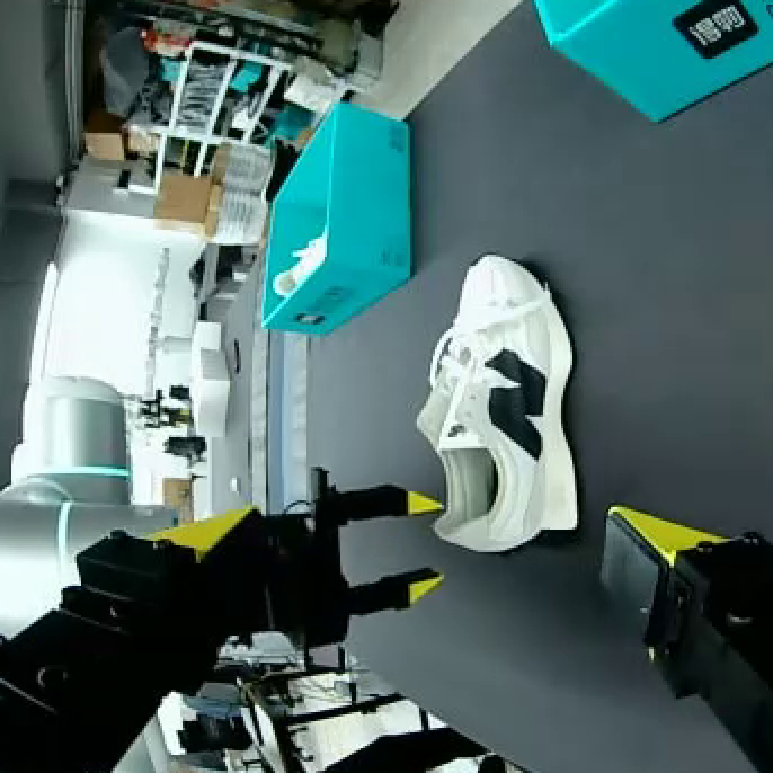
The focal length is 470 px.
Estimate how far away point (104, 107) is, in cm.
349.3
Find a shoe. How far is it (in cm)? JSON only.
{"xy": [492, 429], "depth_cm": 38.9}
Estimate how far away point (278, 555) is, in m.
0.260
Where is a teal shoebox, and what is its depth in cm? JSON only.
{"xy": [348, 188], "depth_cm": 66.7}
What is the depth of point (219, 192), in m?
2.709
